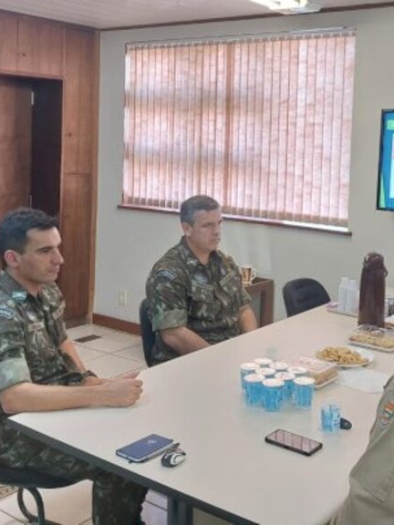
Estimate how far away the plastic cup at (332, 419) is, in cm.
214.1
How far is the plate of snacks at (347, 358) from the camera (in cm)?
281.8
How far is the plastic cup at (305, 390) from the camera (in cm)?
231.3
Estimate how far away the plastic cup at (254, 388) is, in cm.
231.8
